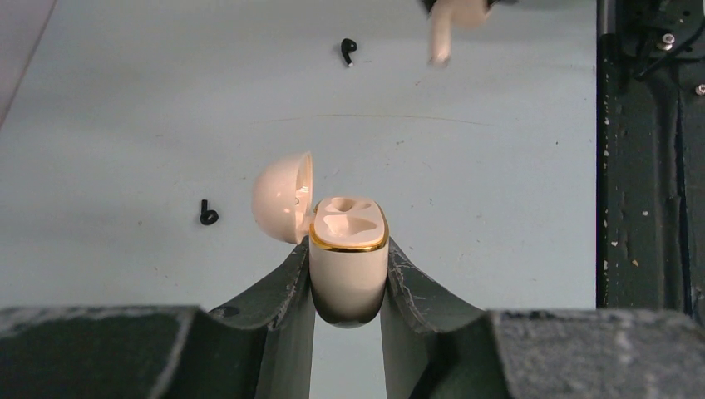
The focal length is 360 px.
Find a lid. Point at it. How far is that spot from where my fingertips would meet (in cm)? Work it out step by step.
Where the fingertips would meet: pixel (351, 245), depth ~ 14.9 cm
Lid: pixel (283, 190), depth ~ 9.4 cm
Forward = object depth - fingertip depth = 9.4 - 14.9 = -5.5 cm
Right of the fingertips ~ -1.7 cm
Down from the fingertips ~ -2.1 cm
Straight-line distance = sqrt(forward**2 + right**2 + down**2) = sqrt((-5.5)**2 + (-1.7)**2 + (-2.1)**2) = 6.1 cm
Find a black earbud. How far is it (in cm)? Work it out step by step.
Pixel: (348, 46)
Edge pixels: (349, 38), (349, 66)
Size in the image = 66 - 38 = 28 px
Real size ~ 3.2 cm
Distance from the camera = focal length * real size / size in the image = 360 * 3.2 / 28 = 41.1 cm
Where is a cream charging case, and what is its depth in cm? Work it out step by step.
Pixel: (343, 226)
Edge pixels: (280, 159), (380, 305)
Size in the image = sqrt((380 - 280)**2 + (305 - 159)**2) = 177 px
Real size ~ 5.0 cm
Distance from the camera = focal length * real size / size in the image = 360 * 5.0 / 177 = 10.2 cm
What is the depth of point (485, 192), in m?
0.338
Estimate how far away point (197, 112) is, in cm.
41.8
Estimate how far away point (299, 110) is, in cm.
39.6
